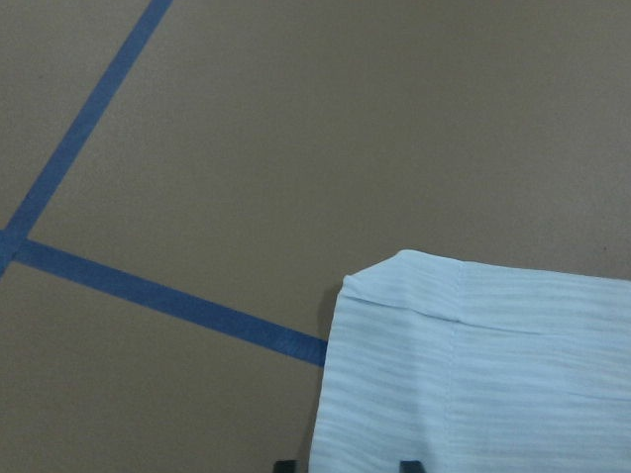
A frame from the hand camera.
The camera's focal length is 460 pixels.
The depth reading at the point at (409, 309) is 0.182 meters.
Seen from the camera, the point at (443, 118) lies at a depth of 0.224 meters.
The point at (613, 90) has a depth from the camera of 0.237 meters.
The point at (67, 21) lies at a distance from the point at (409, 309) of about 0.220 meters.
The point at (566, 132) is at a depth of 0.225 meters.
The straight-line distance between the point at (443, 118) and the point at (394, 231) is 0.066 meters.
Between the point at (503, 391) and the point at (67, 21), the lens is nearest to the point at (503, 391).
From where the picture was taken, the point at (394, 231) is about 0.199 meters away.
